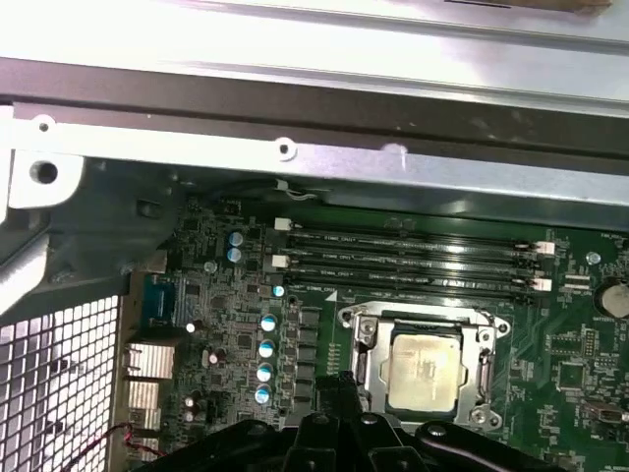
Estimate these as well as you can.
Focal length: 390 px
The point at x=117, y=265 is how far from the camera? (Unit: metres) 0.152 m
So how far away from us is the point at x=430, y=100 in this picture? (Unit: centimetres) 8.0 cm
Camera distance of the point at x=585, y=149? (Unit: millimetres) 80 mm
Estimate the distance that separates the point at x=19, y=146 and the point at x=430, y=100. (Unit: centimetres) 8.6 cm
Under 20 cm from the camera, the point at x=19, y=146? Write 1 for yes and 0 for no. 1
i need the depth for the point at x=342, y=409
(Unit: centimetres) 12.4 cm
